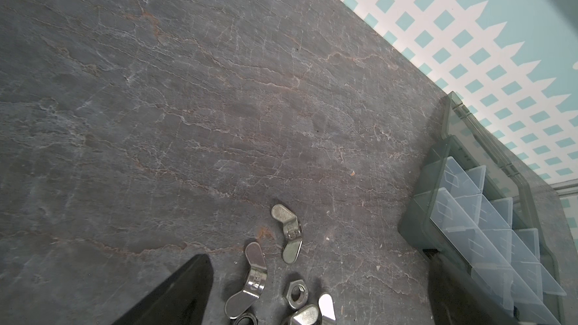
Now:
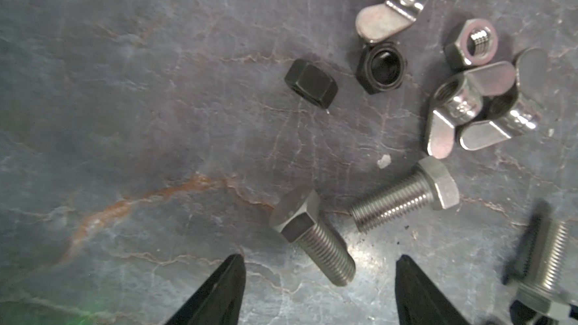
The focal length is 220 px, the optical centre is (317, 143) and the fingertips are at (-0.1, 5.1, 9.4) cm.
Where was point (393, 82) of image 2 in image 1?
out of view
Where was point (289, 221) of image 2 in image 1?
out of view
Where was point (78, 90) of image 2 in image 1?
out of view
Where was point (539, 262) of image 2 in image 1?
out of view
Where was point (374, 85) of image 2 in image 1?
out of view
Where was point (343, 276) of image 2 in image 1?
out of view
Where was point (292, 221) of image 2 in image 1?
out of view
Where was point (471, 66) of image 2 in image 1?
[295, 310]
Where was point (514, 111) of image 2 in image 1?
out of view
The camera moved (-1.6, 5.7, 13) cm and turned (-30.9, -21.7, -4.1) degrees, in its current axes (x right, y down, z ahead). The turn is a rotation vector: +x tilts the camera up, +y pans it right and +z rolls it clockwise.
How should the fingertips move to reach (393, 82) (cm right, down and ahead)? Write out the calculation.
Same point in image 1: out of view, so can't triangulate
Depth by eye ≈ 10.5 cm
Right of the camera ≈ 3.6 cm
Down from the camera ≈ -2.7 cm
Offset = (right, down, depth) - fingertips = (3.6, -2.7, 10.5) - (-0.1, 5.1, 9.4) = (3.7, -7.8, 1.1) cm
Between the fingers? no
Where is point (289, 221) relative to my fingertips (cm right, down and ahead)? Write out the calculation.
Same point in image 1: out of view, so can't triangulate
Depth by eye ≈ 9.3 cm
Right of the camera ≈ -1.2 cm
Down from the camera ≈ 3.1 cm
Offset = (right, down, depth) - fingertips = (-1.2, 3.1, 9.3) - (-0.1, 5.1, 9.4) = (-1.1, -2.0, -0.1) cm
Between the fingers? no
